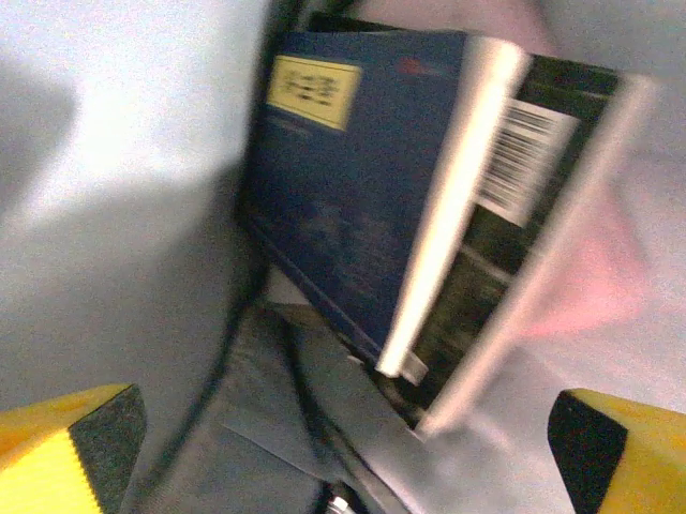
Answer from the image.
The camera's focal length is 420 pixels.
Need the camera-distance difference: the spot at pixel (270,317) minus the spot at pixel (643,208). I need it in cm. Answer in JSON.
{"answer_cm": 15.0}
Compute the depth of the spot at pixel (424,266) in camera coordinates. I need it in cm. Answer in JSON.
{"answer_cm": 13.8}
Distance from camera to the spot at pixel (619,292) minus distance to the spot at pixel (623,119): what is it, in cm? Answer in JSON.
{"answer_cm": 4.8}
I need the actual distance from the spot at pixel (270,317) to the spot at pixel (623,119), not the on-screen one. I need it in cm. Answer in JSON.
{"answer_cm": 23.7}
From this vantage point, how far off is the spot at pixel (496,313), in cm? Answer in JSON.
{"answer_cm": 12.7}
What's the range from the camera to the spot at pixel (457,352), in cm? Answer in JSON.
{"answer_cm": 13.8}
